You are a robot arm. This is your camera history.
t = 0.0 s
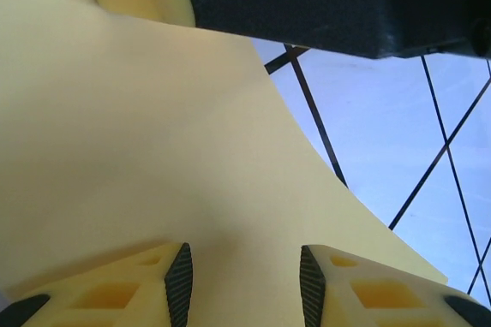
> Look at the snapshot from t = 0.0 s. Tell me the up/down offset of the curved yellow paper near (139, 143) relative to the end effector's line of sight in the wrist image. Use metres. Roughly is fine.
0.03 up
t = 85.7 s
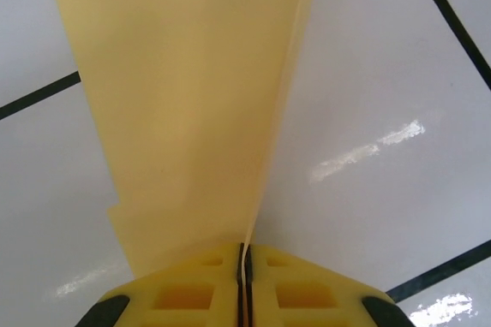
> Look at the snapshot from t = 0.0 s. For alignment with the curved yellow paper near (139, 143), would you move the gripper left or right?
left
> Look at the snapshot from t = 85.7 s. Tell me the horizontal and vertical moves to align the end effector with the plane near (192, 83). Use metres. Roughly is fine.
0.02 to the left, then 0.04 up
